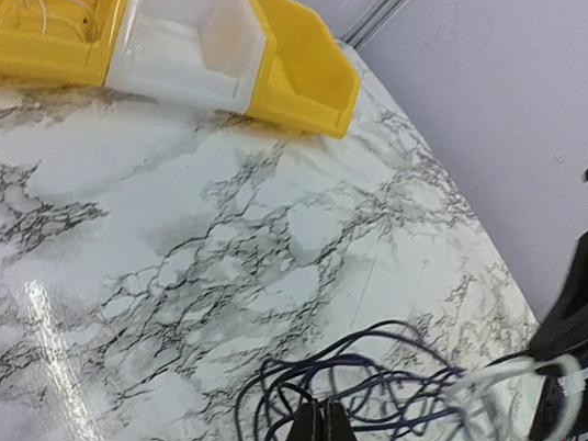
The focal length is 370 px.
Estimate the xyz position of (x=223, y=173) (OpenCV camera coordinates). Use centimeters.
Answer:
(-5.6, -3.7, 28.7)

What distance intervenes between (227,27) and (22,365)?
0.323 meters

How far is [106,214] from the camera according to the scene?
0.210 meters

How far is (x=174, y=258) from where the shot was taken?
0.222 meters

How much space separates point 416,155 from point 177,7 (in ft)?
1.328

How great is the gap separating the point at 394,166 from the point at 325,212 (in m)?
0.190

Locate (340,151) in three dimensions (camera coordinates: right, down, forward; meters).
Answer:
(0.053, -0.078, 0.415)

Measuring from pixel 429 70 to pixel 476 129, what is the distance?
14.9cm

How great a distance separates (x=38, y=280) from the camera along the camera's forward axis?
16.4 centimetres

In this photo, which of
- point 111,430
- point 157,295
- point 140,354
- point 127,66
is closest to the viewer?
point 111,430

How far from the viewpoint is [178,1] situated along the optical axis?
1.124ft

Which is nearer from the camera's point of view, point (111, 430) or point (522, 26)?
point (111, 430)

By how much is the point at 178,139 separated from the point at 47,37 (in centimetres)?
12.9

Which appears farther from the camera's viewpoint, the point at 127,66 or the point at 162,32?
the point at 162,32

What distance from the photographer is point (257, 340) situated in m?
0.224

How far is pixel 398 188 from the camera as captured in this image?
45.1cm

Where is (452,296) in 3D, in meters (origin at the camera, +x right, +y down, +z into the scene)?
(0.180, 0.087, 0.389)

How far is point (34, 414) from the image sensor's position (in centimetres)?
12.8

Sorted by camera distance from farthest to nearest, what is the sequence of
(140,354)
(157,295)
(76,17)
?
(76,17) > (157,295) > (140,354)

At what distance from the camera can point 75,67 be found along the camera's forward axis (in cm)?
20.9

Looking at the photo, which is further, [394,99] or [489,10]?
[394,99]

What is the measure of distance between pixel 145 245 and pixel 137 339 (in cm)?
6.0

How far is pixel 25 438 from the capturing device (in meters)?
0.119
